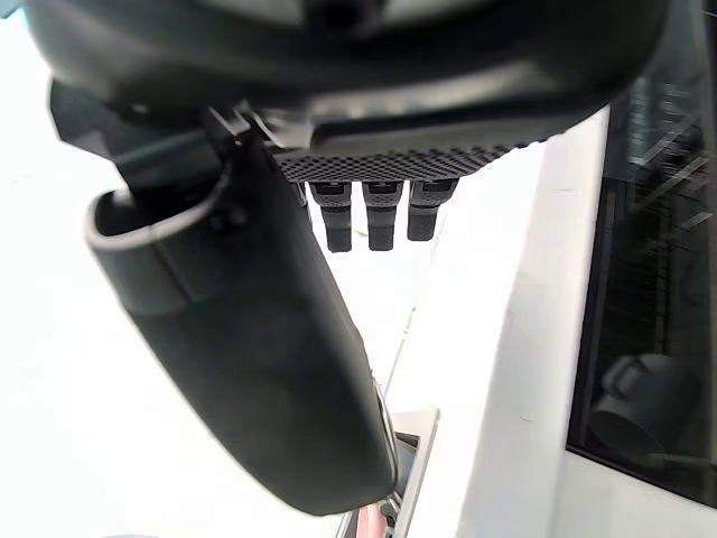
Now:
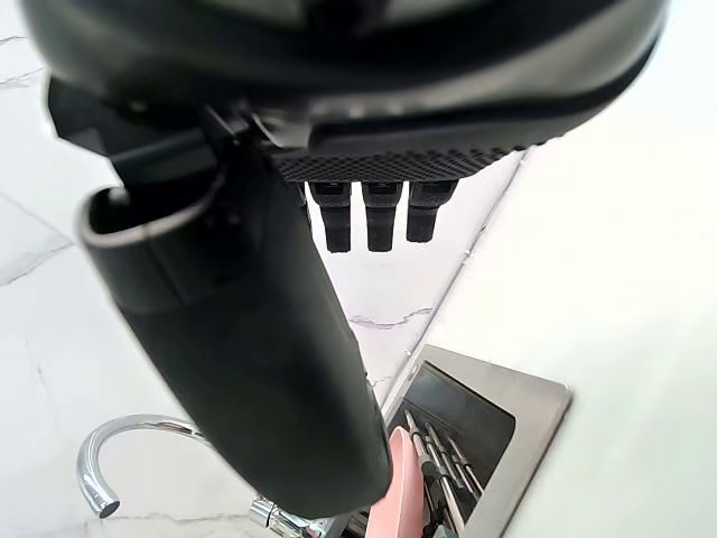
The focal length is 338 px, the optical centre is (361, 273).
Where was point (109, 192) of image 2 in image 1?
on the gripper
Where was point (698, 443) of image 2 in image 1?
[458, 411]
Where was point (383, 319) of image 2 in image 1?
hidden
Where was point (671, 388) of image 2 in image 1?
[456, 391]
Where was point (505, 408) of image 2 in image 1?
[410, 436]
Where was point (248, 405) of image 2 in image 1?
on the gripper
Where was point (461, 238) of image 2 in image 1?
[393, 318]
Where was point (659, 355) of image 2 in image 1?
[456, 376]
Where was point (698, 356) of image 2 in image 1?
[463, 372]
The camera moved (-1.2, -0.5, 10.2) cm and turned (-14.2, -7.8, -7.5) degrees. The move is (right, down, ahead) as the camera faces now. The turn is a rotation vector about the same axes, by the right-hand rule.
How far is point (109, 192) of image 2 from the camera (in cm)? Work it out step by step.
In image 1: it moves with the camera, so can't triangulate
Depth ≈ 5.0 cm
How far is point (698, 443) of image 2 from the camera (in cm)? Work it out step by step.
In image 1: (458, 411)
Lens distortion: too large to triangulate
Depth ≈ 7.7 cm
